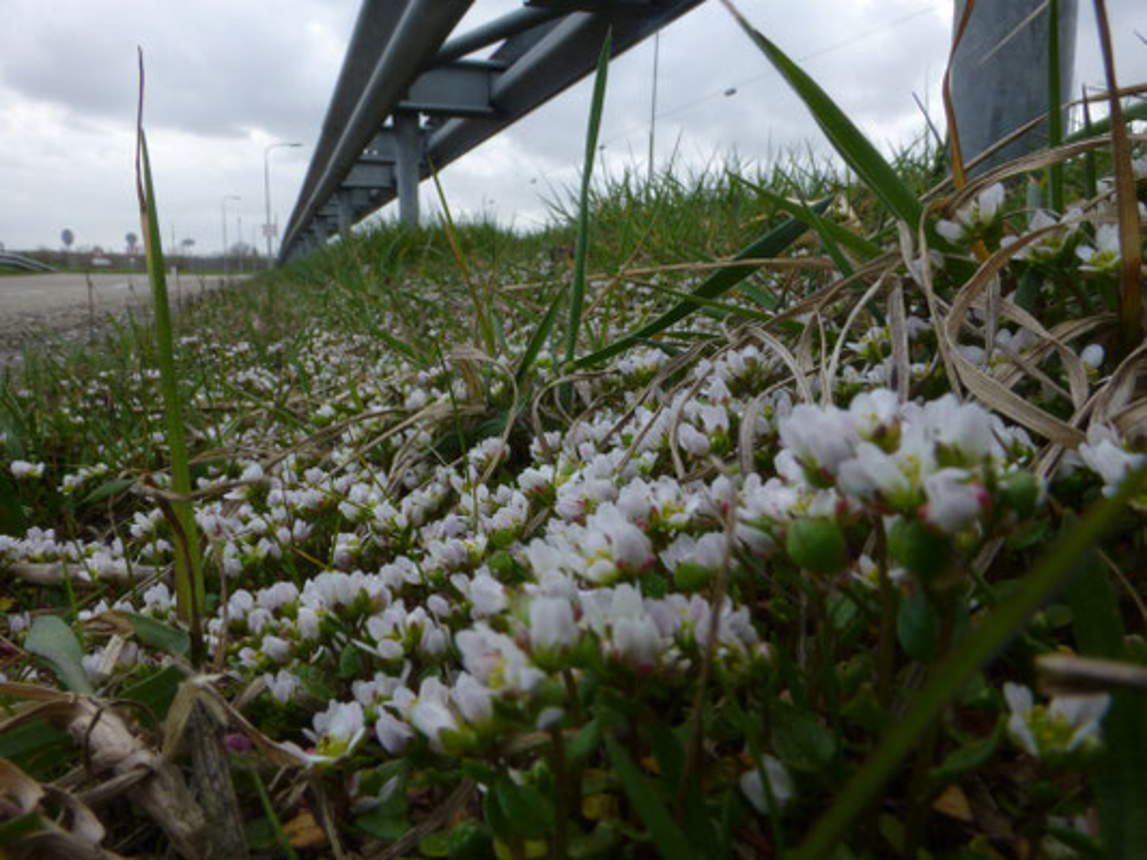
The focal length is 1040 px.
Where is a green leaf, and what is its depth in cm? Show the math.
Pixel: (584, 207)
Edges: (567, 362), (610, 31)
Apparent size = sqrt((610 - 567)^2 + (362 - 31)^2) = 334 px
True size ≈ 13.0 cm
Distance from the camera = focal length * true size / apparent size = 1040 * 13.0 / 334 = 40.5 cm
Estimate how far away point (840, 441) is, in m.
0.209
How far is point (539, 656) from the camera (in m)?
0.209
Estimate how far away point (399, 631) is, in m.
0.266
